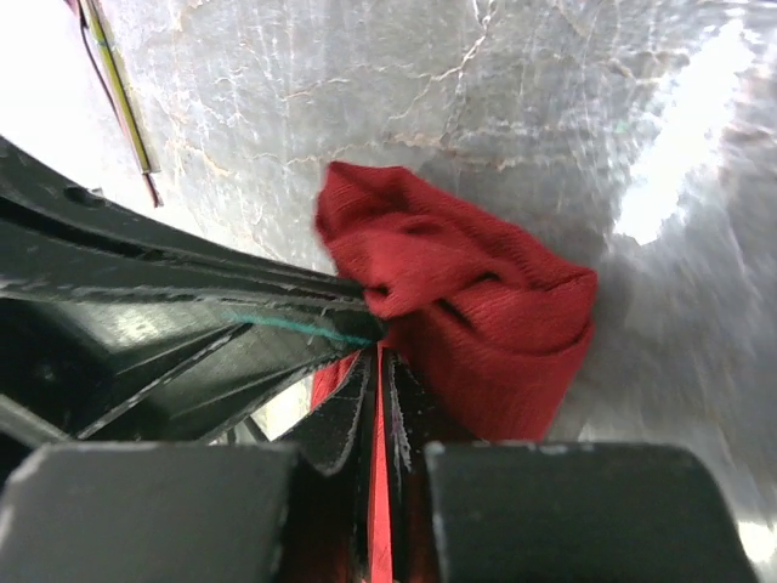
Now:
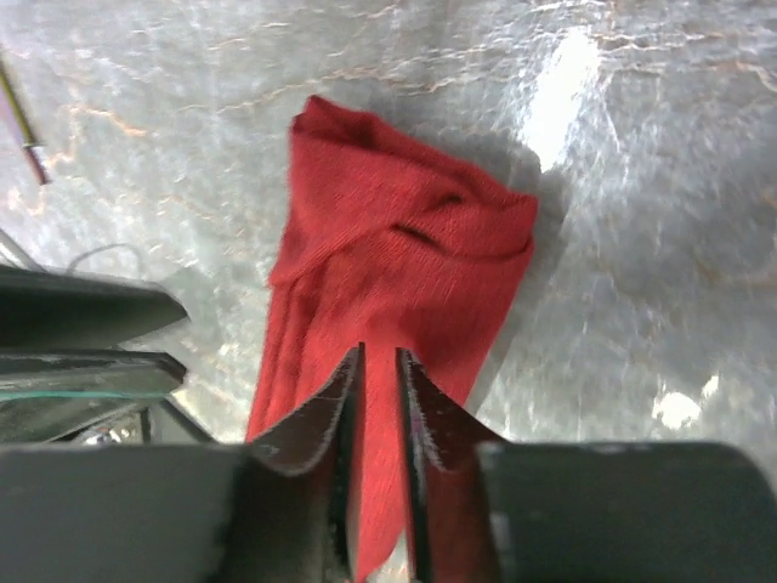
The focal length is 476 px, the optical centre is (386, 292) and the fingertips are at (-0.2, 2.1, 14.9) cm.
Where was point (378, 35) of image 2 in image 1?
[441, 100]
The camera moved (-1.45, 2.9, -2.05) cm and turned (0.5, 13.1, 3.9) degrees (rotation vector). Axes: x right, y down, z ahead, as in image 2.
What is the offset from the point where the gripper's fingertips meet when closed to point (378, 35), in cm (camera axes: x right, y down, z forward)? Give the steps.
In image 1: (441, 100)
Lens distortion: small
Corrected for the turn = (441, 100) rotated by (-0.5, -13.1, -3.9) degrees = (319, 105)
Disparity in y = 105 - 35 = 70 px
Pixels from centre = 105 - 292 = -187 px
Depth = (focal length · move down - pixels from centre · move ahead) / disparity = (476 · 2.9 - (-187) · (-2.05)) / 70 = (1380.4 - 383.35) / 70 = 997.05 / 70 = 14.2 cm
Right of the camera = (x - centre x) · depth / focal length = (378 - 386) · 14.2 / 476 = -0.2 cm
Down from the camera = (y - centre y) · depth / focal length = (35 - 292) · 14.2 / 476 = -7.7 cm
Offset = (right, down, depth) - fingertips = (-0.2, -7.7, 14.2) - (-0.2, 2.1, 14.9) = (0.0, -9.8, -0.7) cm
Would closing now pinch that exact spot? no
